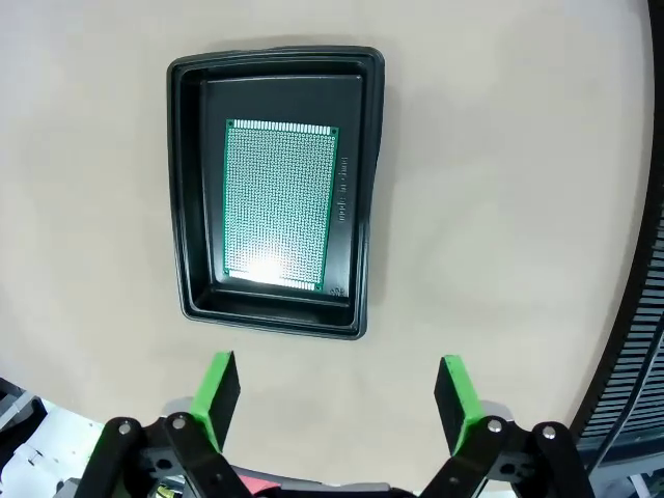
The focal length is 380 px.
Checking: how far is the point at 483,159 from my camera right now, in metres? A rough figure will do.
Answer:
0.23
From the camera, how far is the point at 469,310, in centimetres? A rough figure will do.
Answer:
27
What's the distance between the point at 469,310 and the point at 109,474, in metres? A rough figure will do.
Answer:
0.26
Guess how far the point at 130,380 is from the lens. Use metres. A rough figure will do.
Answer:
0.35
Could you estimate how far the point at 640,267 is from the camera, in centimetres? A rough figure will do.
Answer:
22
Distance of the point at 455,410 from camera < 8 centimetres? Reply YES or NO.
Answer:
NO.
